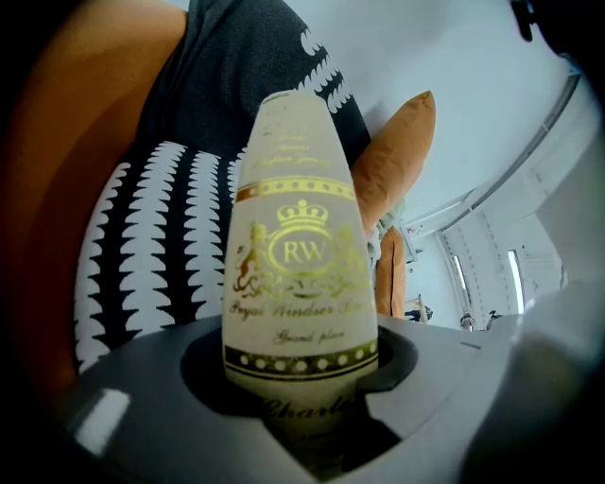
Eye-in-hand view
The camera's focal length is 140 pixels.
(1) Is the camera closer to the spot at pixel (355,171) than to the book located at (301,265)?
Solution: No.
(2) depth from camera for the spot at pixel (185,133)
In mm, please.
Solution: 165 millimeters.
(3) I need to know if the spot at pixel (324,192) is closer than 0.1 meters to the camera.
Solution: Yes.
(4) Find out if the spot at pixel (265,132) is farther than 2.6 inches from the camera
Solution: Yes.
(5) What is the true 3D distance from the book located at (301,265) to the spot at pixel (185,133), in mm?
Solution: 287 millimeters.
